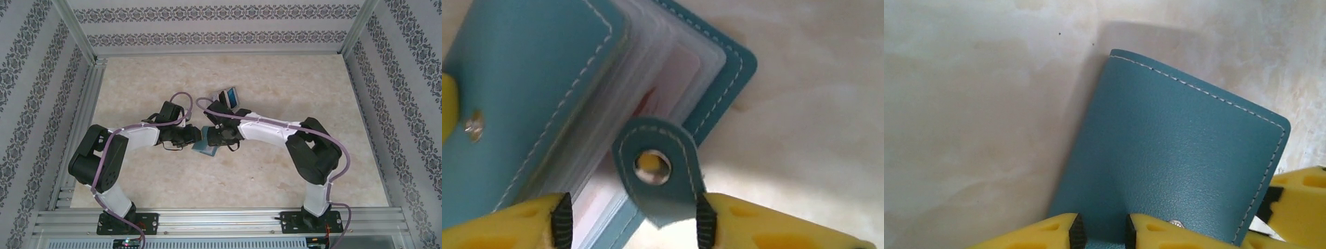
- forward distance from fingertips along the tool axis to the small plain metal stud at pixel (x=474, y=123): 0.02 m
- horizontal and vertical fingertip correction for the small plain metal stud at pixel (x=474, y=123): 0.05 m left, 0.01 m up
